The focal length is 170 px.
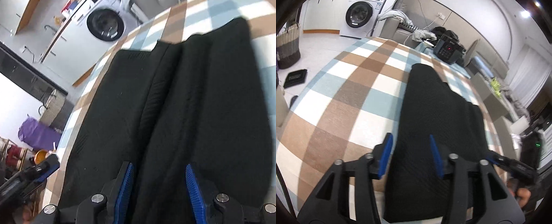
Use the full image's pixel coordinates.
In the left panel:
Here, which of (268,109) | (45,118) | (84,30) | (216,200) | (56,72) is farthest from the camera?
(56,72)

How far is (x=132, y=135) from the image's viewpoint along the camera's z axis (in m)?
0.182

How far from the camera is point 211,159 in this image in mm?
123

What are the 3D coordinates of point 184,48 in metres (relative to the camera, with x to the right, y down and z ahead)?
(0.066, -0.093, 0.220)

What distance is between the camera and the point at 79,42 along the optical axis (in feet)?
6.899

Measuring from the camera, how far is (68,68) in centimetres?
256.9

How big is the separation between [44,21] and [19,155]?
7.803ft

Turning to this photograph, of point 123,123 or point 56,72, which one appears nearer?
point 123,123

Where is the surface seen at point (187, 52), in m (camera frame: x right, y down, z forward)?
(0.066, -0.083, 0.210)

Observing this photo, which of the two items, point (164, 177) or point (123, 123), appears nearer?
point (164, 177)

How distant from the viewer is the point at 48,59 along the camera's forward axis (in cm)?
243.5

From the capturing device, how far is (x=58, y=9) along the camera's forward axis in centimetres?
212.3

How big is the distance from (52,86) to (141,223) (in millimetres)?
3001

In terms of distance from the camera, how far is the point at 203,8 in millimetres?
312

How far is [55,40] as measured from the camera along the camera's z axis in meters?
2.135

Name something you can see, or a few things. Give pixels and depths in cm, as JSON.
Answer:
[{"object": "lengthwise ridge", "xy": [170, 91], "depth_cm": 20.0}]

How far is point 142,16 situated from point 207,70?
1.696m

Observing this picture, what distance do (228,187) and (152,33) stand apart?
417mm
